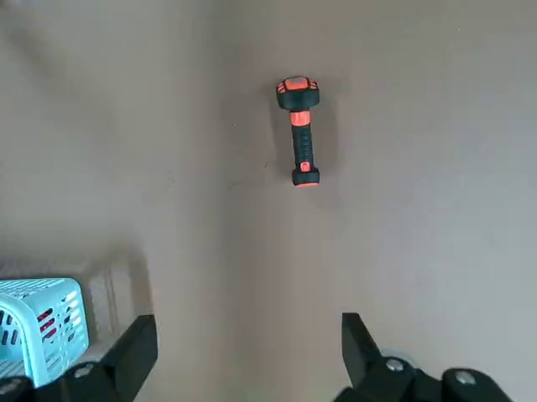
Query: How far forward is the scanner at (304,138), measured from the fingertips along where the gripper points? [centimeters]
Result: Projected onto the approach axis, the distance from the fingertips to the scanner at (304,138) comes to 40.2 cm.
Query: In which lateral direction, left or right, does the scanner at (304,138) sit relative to the gripper?
Result: Compared with the jaws, the scanner at (304,138) is off to the right.
Query: in my own camera frame should I move up or down so I'm pointing straight at the scanner at (304,138)
Result: Seen from the hand camera, aiming at the scanner at (304,138) calls for a shift up.
